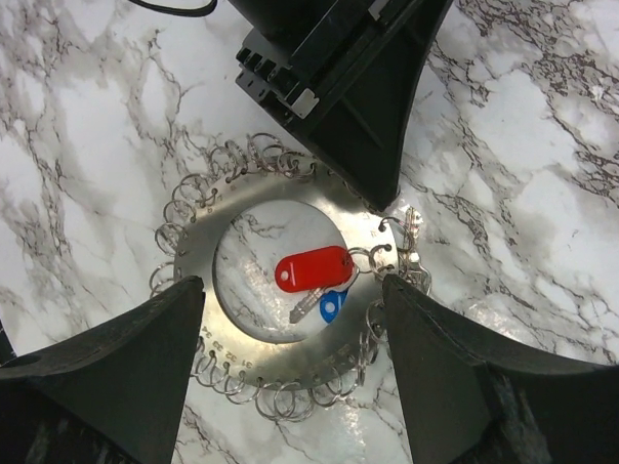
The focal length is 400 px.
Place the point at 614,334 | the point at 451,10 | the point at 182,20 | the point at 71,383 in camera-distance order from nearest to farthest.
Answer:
the point at 71,383 → the point at 614,334 → the point at 451,10 → the point at 182,20

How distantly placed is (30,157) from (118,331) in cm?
27.7

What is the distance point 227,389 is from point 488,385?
214 mm

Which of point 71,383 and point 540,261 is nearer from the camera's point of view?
point 71,383

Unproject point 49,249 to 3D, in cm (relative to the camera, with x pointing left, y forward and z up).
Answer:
(18.9, 28.8, -1.3)

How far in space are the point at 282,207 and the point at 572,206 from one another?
0.160m

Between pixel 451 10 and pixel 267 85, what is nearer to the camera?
pixel 267 85

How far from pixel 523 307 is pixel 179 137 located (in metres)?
0.233

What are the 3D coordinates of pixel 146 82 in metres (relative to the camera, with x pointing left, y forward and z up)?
(0.115, 0.280, 0.105)

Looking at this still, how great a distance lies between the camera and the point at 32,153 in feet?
0.983

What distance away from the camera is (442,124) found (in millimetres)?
230

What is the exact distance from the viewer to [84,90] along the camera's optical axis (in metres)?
0.293

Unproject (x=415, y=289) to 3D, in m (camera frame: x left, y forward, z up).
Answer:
(-0.033, 0.126, -0.018)

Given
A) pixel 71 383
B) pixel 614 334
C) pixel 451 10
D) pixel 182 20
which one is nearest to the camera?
pixel 71 383

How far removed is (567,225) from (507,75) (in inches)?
3.50

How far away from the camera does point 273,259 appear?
0.247 m

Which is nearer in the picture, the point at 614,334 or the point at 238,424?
the point at 614,334

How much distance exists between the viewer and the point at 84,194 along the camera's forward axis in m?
0.285

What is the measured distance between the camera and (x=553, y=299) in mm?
209

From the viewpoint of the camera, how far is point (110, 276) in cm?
27.4

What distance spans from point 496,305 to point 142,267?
0.719 feet

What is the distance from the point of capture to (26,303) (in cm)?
28.9

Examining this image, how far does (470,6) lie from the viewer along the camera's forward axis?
0.232 metres
